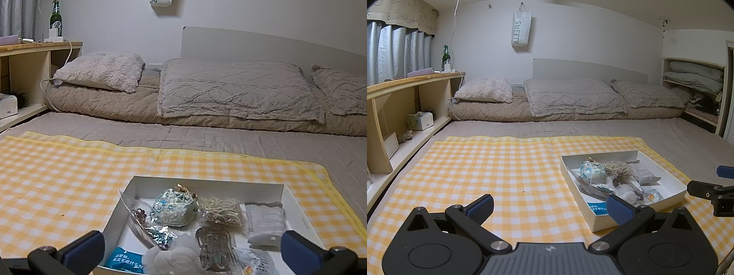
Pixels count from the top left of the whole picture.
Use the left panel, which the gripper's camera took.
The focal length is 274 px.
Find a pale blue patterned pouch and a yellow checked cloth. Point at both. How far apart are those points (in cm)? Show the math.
Pale blue patterned pouch: pixel (176, 207), depth: about 47.3 cm
Yellow checked cloth: pixel (42, 174), depth: about 60.2 cm
Difference in the image plane: about 35.0 cm
Depth difference = 60.2 - 47.3 = 12.9 cm
Distance = sqrt(difference in the image plane^2 + depth difference^2) = sqrt(35.0^2 + 12.9^2) = 37.3 cm
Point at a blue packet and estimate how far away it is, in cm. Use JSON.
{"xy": [125, 259], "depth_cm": 36.0}
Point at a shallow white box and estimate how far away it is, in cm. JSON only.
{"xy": [263, 191], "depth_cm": 55.5}
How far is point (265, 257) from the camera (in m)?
0.396
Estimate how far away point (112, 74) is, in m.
1.089
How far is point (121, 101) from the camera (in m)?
1.073
